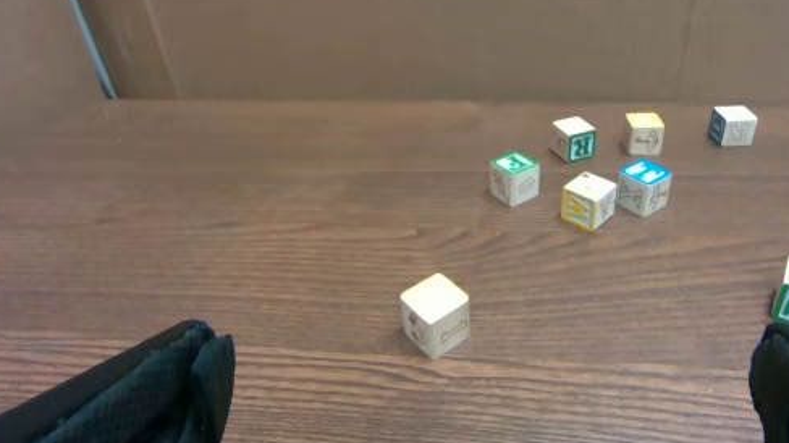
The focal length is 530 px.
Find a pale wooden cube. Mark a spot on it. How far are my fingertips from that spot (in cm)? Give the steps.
Where the fingertips would meet: at (466, 352), depth ≈ 9.5 cm
Pale wooden cube: at (435, 303), depth ≈ 29.7 cm
Forward = object depth - fingertip depth = 29.7 - 9.5 = 20.2 cm
Right of the fingertips ≈ -2.0 cm
Down from the fingertips ≈ 4.3 cm
Distance = √(forward² + right² + down²) = √(20.2² + (-2.0)² + 4.3²) = 20.7 cm
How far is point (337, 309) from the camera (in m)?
0.336
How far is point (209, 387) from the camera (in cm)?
9.3
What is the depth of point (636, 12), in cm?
56.7
